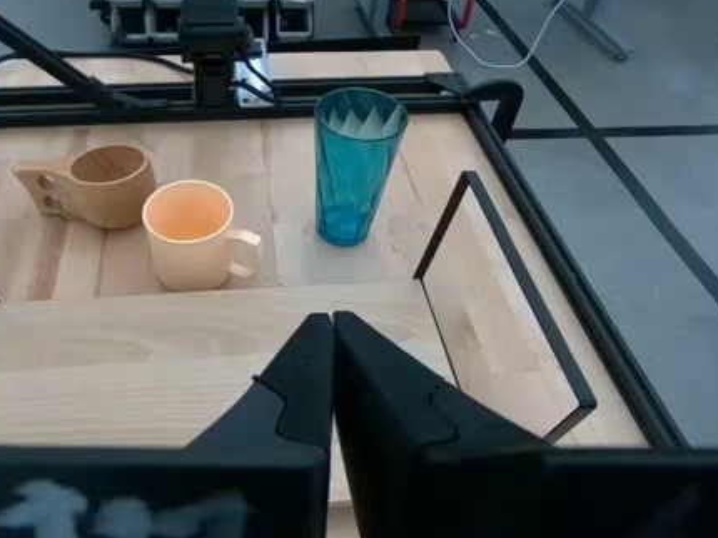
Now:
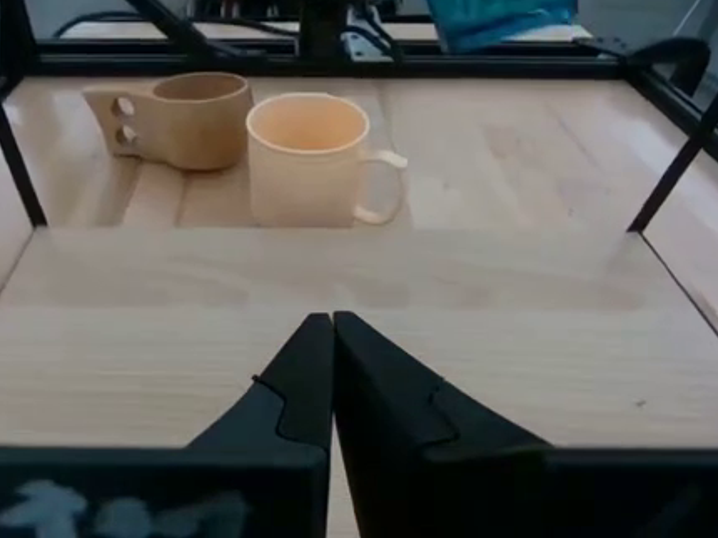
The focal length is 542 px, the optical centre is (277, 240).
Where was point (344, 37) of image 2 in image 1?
[232, 88]
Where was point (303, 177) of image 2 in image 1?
[186, 255]
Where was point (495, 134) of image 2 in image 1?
hidden
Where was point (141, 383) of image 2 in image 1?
[79, 423]
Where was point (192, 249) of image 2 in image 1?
[109, 315]
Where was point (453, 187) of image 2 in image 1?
[310, 231]
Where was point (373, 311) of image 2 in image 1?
[232, 356]
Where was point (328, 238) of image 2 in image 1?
[206, 298]
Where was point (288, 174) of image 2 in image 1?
[175, 253]
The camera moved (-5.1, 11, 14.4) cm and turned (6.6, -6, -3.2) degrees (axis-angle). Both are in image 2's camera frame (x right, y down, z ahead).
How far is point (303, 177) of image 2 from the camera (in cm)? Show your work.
Same point in image 1: (186, 255)
Lens distortion: small
Corrected for the turn = (186, 255) rotated by (-6.6, 6, 3.2) degrees = (241, 314)
Shift in y = 314 - 177 = 137 px
Pixels from centre = 314 - 240 = 74 px
Depth = (focal length × move down - pixels from centre × move ahead) / shift = (542 × 11 - 74 × 14.4) / 137 = (5962 - 1065.6) / 137 = 4896.4 / 137 = 35.7 cm
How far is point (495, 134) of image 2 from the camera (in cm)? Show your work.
Same point in image 1: hidden, so can't triangulate
Depth ≈ 54.1 cm
